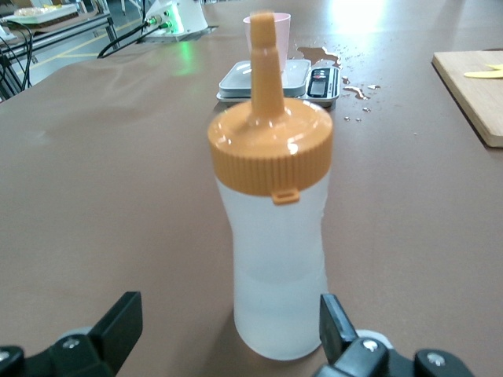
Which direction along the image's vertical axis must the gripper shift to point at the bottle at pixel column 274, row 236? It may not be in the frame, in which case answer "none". Move the hand up.
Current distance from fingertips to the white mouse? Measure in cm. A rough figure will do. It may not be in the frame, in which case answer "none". none
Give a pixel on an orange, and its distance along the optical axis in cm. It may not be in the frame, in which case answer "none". none
